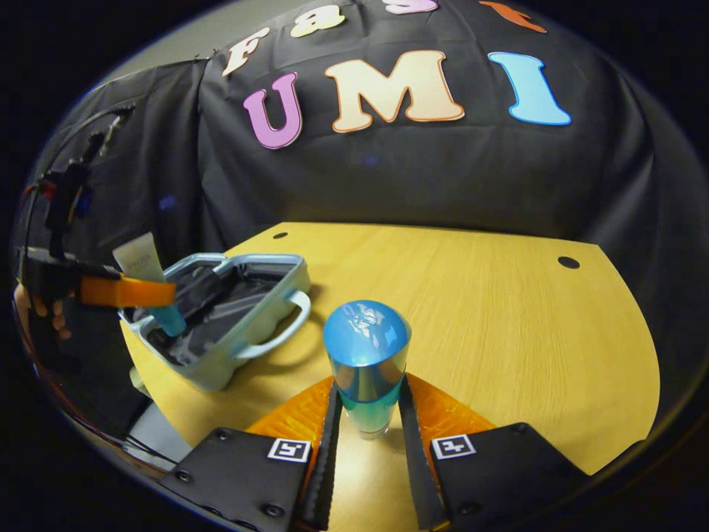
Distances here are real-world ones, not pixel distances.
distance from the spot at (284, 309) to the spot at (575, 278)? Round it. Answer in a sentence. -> The distance of the spot at (284, 309) from the spot at (575, 278) is about 0.59 m.
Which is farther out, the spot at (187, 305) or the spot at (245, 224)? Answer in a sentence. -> Between the spot at (187, 305) and the spot at (245, 224), the more distant from the lens is the spot at (245, 224).
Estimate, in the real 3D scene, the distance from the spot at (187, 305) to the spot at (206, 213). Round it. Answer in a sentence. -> The estimated distance from the spot at (206, 213) to the spot at (187, 305) is 0.88 m.
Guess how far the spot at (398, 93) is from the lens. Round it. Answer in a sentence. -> The estimated depth of the spot at (398, 93) from the camera is 0.50 m.
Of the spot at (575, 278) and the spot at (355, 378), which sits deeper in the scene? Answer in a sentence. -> Comparing how far the spot at (575, 278) and the spot at (355, 378) are from the camera, the farther is the spot at (575, 278).
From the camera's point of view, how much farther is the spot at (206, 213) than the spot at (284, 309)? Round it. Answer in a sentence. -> The additional distance from the camera to the spot at (206, 213), beyond the spot at (284, 309), is 0.67 m.
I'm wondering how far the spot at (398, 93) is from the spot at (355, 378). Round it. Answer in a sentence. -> The Euclidean distance from the spot at (355, 378) to the spot at (398, 93) measures 0.73 m.
